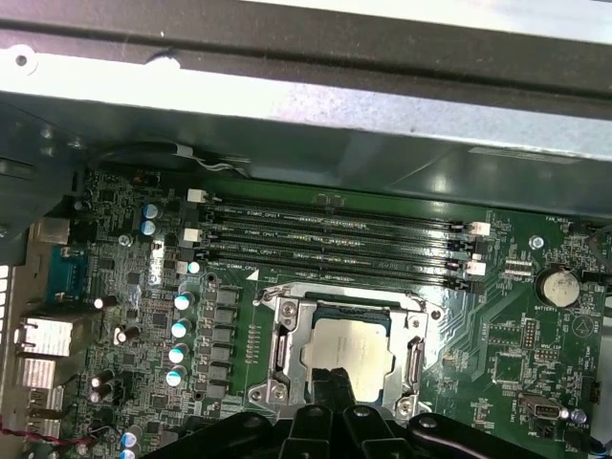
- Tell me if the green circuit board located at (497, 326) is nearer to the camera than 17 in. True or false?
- True.
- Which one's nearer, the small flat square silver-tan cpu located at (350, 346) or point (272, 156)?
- Point (272, 156).
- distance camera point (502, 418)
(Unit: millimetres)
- 211 mm.
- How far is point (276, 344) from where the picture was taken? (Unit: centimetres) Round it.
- 20 cm.
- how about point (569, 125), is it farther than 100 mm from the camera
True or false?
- False.
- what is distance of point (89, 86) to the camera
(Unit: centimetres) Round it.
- 6 cm.
